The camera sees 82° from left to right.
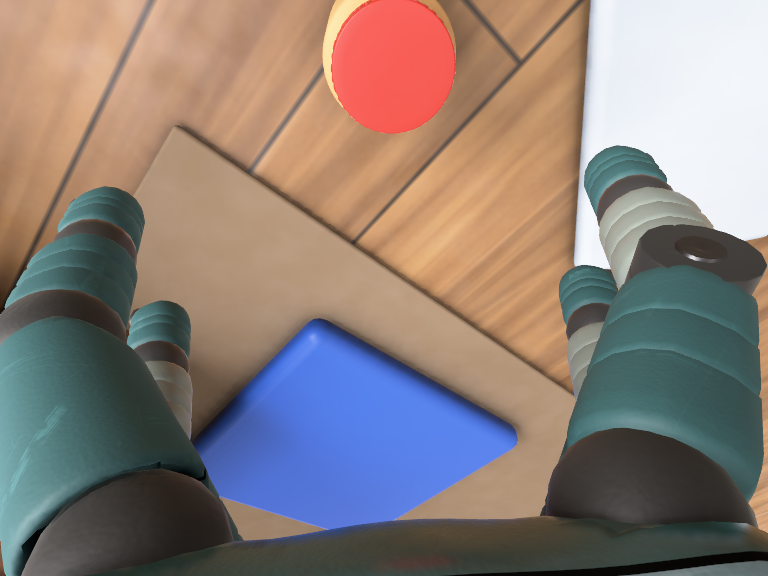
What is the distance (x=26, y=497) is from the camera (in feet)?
0.144

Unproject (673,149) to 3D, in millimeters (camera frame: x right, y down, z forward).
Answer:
(274, -131, 418)

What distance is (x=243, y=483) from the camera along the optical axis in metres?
0.689

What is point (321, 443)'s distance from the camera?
2.095ft

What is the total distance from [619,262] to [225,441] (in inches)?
25.13

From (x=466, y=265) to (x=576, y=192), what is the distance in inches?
5.53

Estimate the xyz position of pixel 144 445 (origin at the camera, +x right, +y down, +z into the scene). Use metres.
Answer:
(-0.026, 0.017, 0.049)

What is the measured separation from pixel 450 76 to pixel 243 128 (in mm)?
219

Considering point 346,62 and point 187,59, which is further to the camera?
point 187,59

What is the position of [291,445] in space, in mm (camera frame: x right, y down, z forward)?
(-133, 227, 636)

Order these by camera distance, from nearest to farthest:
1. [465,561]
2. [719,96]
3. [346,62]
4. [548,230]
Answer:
[465,561], [346,62], [719,96], [548,230]

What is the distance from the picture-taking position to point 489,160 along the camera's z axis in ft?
1.448

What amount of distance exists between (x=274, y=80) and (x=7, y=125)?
24.1cm

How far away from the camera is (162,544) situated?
0.134ft

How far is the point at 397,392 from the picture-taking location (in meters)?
0.581

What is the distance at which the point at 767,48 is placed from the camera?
1.211 feet

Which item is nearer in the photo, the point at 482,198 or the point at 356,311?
the point at 482,198

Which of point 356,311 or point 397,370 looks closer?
point 356,311

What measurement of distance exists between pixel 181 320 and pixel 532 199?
41.7 cm

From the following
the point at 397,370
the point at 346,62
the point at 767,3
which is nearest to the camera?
the point at 346,62

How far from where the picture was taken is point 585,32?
0.377 m

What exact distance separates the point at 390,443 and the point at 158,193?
452 mm

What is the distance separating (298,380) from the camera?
1.815 feet
